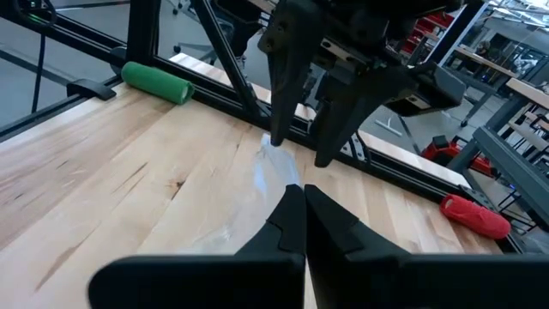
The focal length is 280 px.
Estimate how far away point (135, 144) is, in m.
0.365
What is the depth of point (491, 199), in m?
1.507
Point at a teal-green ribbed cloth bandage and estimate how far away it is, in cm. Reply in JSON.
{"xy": [146, 77], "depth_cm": 45.8}
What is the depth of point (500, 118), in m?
1.607
